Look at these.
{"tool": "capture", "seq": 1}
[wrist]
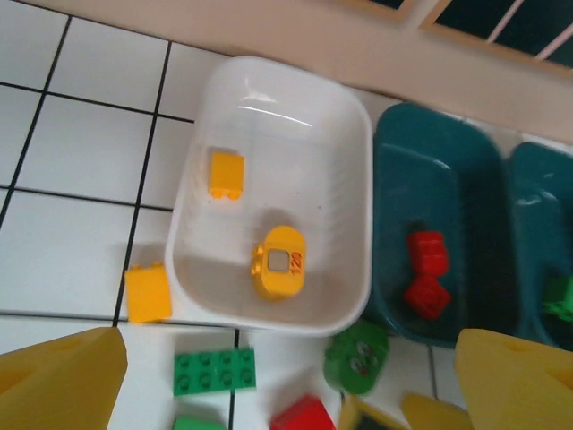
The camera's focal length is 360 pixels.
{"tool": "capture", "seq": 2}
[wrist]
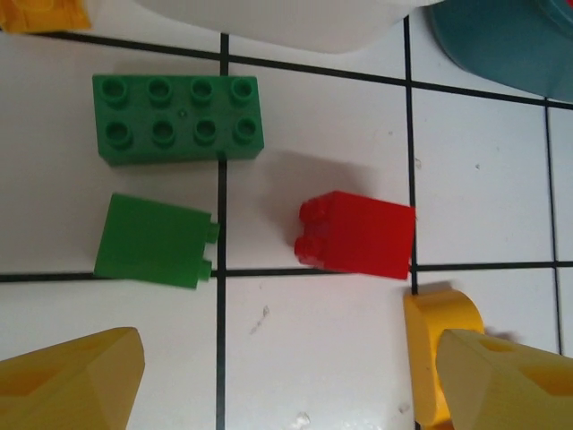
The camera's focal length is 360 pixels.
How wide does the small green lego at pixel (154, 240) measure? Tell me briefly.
My estimate is 3.8 cm.
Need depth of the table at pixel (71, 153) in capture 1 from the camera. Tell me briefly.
Depth: 31.7 cm.
